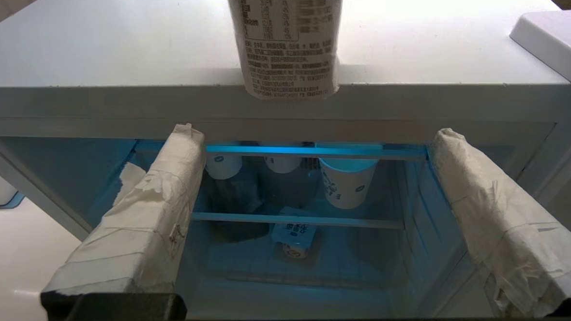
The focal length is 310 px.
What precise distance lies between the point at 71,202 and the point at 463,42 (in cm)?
31.5

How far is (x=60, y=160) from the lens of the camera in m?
0.26

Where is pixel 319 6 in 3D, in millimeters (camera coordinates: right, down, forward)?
(12, -53, 108)

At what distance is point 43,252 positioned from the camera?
650 mm

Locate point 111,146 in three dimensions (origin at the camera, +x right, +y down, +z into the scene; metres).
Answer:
(-0.168, -0.013, 0.307)

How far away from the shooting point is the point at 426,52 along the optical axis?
0.548 feet

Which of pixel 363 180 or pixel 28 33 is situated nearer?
pixel 28 33

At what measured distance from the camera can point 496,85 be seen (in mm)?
144

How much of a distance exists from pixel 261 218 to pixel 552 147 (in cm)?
31.2

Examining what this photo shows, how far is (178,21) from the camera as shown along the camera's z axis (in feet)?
0.71

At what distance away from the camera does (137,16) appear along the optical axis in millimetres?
228

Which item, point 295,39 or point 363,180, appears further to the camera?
point 363,180

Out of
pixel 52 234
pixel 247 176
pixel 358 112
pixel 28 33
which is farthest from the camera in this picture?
pixel 52 234

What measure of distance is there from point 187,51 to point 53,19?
135mm

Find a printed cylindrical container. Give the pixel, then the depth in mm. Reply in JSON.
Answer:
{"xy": [287, 39], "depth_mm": 116}

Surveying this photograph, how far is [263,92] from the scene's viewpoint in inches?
5.58

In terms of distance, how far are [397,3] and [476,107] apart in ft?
0.33

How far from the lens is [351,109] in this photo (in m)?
0.16
